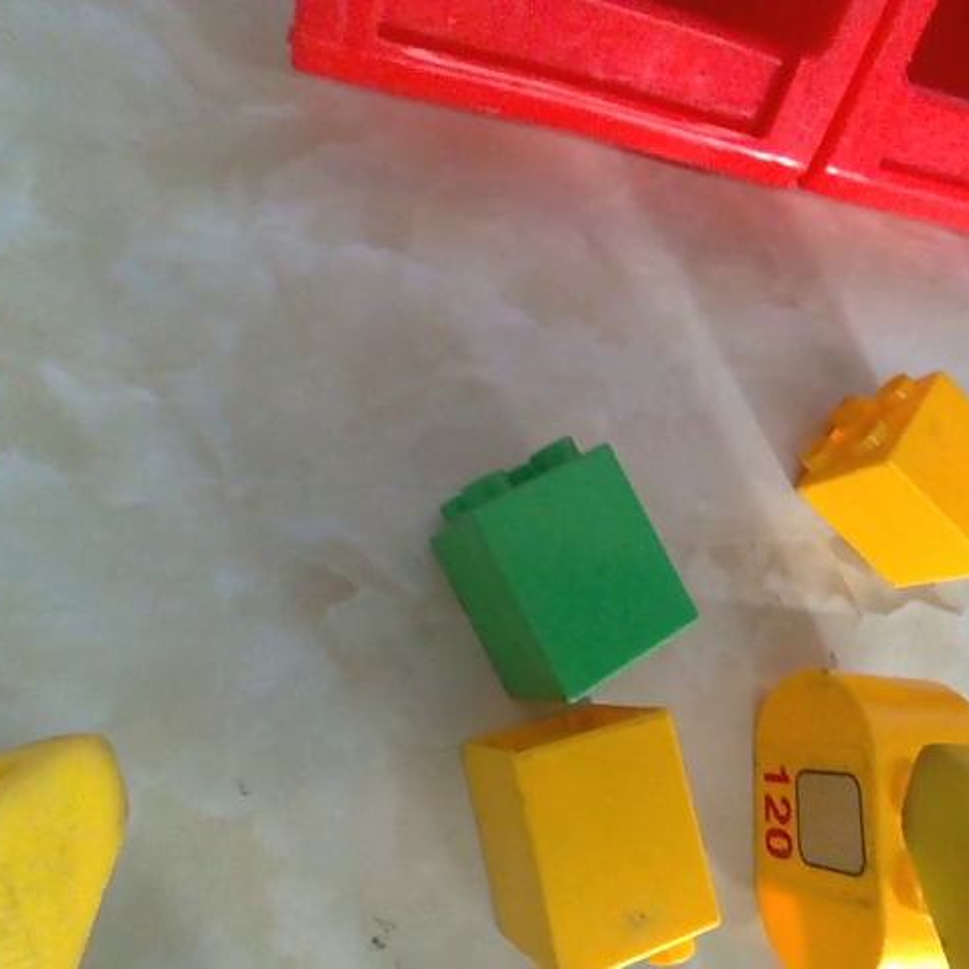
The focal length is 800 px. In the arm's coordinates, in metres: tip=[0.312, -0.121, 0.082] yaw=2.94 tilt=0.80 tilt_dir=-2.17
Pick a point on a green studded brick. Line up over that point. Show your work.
Green studded brick: at (562, 570)
Spot straight below the gripper: (383, 750)
Offset right in the image: about 0.024 m
Offset up in the image: about 0.032 m
Image right, in the arm's axes = (cos(yaw), sin(yaw)) = (cos(2.94), sin(2.94)) = (-0.980, 0.200)
Image up, in the arm's axes = (-sin(yaw), cos(yaw)) = (-0.200, -0.980)
Move = offset right * image right + offset up * image up = 0.024 * (-0.980, 0.200) + 0.032 * (-0.200, -0.980) = (-0.030, -0.027) m
New position = tip + move = (0.312, -0.121) + (-0.030, -0.027) = (0.282, -0.148) m
Distance to move = sqrt((-0.030)^2 + (-0.027)^2) = 0.040 m
Lined up to begin with (within 0.02 m)? 0.040 >= 0.02, so no
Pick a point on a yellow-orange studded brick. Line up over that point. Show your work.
Yellow-orange studded brick: at (919, 479)
Spot straight below the gripper: (383, 750)
Offset right in the image: about 0.112 m
Offset up in the image: about 0.059 m
Image right, in the arm's axes = (cos(yaw), sin(yaw)) = (cos(2.94), sin(2.94)) = (-0.980, 0.200)
Image up, in the arm's axes = (-sin(yaw), cos(yaw)) = (-0.200, -0.980)
Move = offset right * image right + offset up * image up = 0.112 * (-0.980, 0.200) + 0.059 * (-0.200, -0.980) = (-0.122, -0.035) m
New position = tip + move = (0.312, -0.121) + (-0.122, -0.035) = (0.190, -0.156) m
Distance to move = sqrt((-0.122)^2 + (-0.035)^2) = 0.127 m
Lined up to begin with (within 0.02 m)? 0.127 >= 0.02, so no
